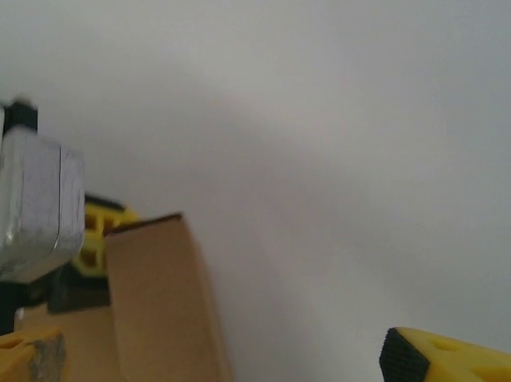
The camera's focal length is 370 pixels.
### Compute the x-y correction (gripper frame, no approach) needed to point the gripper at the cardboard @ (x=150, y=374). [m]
It's 0.032 metres left and 0.058 metres down.

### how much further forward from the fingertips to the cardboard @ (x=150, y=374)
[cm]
4.0 centimetres or so.

